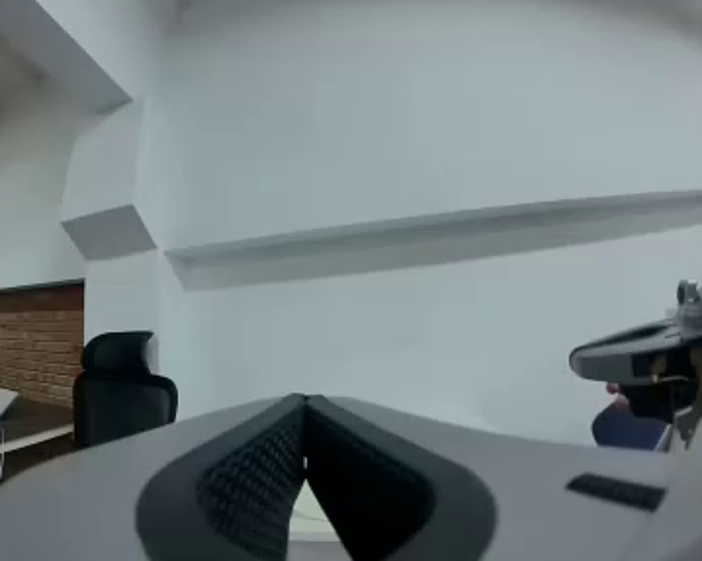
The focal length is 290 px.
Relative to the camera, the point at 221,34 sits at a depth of 113.0 centimetres.
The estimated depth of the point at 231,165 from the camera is 103.1 centimetres.
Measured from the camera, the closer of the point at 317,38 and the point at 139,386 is the point at 139,386.
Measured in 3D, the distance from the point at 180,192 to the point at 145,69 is 67.8 centimetres.
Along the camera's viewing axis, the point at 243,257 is 114.7 centimetres out.
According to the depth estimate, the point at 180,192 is 101.8 centimetres from the camera.
